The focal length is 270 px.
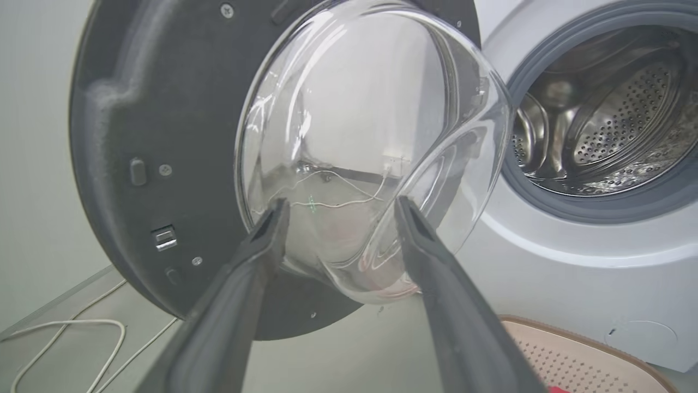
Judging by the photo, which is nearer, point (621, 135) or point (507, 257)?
point (507, 257)

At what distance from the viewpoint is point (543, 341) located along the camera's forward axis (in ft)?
1.581

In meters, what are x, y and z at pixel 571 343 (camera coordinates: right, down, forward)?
(0.399, 0.274, 0.459)

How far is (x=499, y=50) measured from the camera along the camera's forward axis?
0.414m

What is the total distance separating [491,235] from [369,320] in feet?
1.157

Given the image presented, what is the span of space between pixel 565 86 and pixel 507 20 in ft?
1.491

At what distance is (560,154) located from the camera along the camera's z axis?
76.3cm

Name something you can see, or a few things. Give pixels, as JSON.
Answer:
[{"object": "white cable", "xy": [71, 322]}]

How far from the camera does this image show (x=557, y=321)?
22.13 inches

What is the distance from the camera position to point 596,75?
25.43 inches

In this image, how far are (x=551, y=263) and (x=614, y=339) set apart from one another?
231mm

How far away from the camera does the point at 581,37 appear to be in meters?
0.365

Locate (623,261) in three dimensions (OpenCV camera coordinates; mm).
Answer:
(497, 129, 460)

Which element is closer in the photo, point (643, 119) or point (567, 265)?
point (567, 265)

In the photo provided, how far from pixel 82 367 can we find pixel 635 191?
4.020 feet

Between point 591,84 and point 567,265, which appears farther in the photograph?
point 591,84

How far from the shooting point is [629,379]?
410 mm

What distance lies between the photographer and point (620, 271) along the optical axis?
18.13 inches
